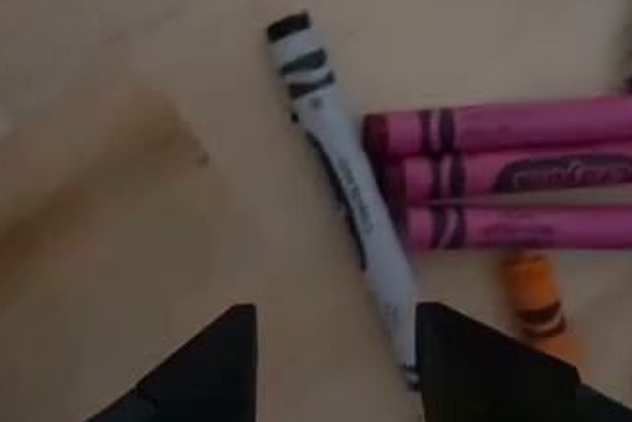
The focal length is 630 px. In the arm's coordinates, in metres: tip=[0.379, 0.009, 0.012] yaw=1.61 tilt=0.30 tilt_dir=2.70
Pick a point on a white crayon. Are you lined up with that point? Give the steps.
White crayon: pixel (345, 174)
Going straight down, the gripper lands at: (331, 320)
Gap right in the picture ≈ 0.002 m
Gap up in the picture ≈ 0.028 m
Picture right, in the arm's axes = (cos(yaw), sin(yaw)) = (cos(1.61), sin(1.61)) = (-0.039, 0.999)
Picture up, in the arm's axes = (-sin(yaw), cos(yaw)) = (-0.999, -0.039)
Move = gap right × picture right + gap up × picture up = 0.002 × (-0.039, 0.999) + 0.028 × (-0.999, -0.039) = (-0.028, 0.001) m
New position = tip + move = (0.379, 0.009) + (-0.028, 0.001) = (0.351, 0.010) m
Distance to move = √((-0.028)² + 0.001²) = 0.028 m
Lined up (within 0.02 m)? 0.028 ≥ 0.02, so no
